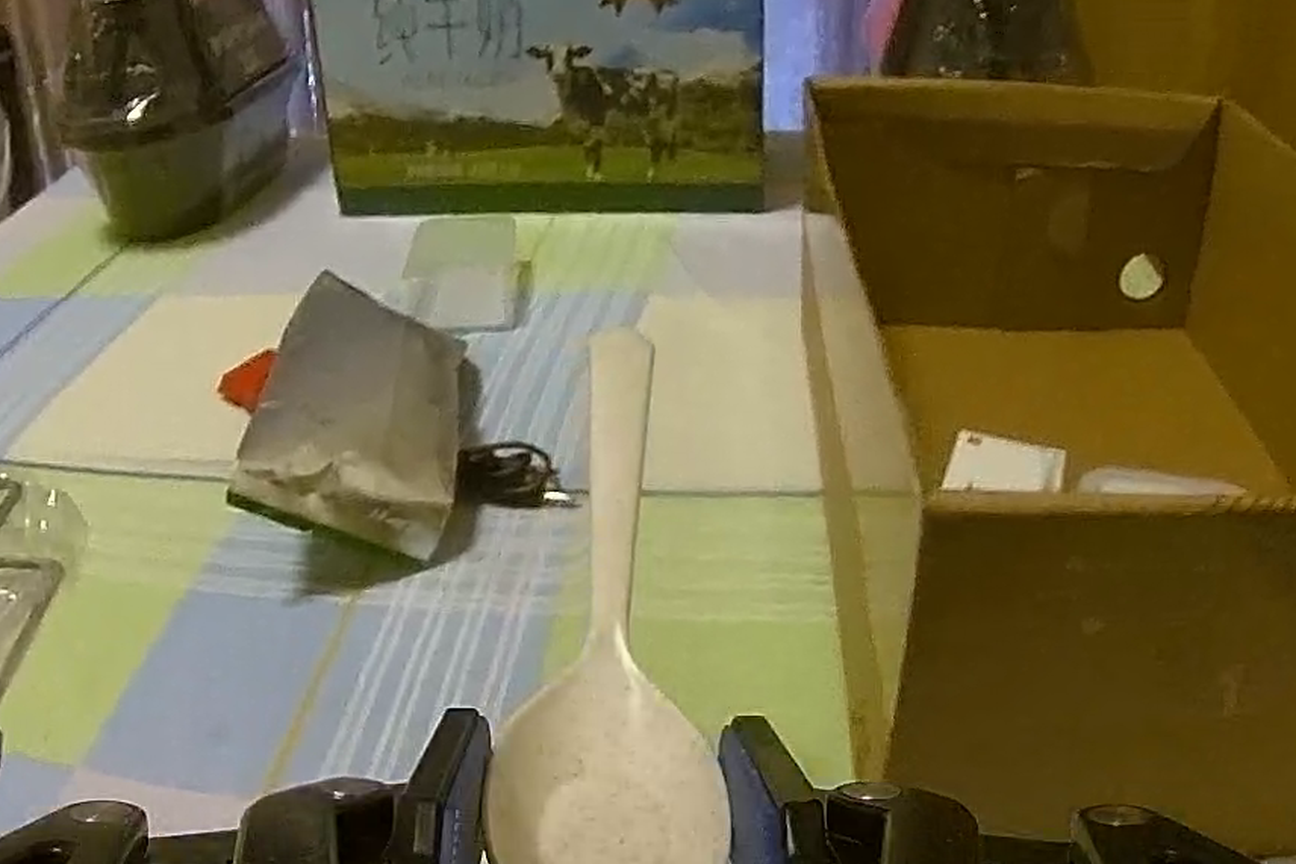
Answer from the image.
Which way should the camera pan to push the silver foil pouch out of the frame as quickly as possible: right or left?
right
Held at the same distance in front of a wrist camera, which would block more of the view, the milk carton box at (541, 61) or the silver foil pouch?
the milk carton box
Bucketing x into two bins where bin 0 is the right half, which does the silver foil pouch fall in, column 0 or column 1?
column 1
